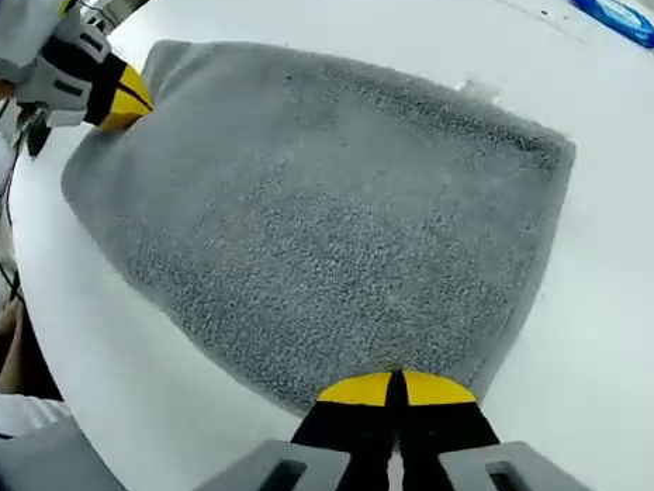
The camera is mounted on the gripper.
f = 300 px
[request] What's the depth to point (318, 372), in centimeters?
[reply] 12.3cm
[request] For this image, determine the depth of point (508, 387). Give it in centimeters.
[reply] 10.9cm
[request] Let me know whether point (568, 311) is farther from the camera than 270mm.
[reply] nope
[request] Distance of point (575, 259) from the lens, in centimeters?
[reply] 11.8cm
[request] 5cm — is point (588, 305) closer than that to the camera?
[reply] nope
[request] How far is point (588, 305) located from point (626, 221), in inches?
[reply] 2.8in
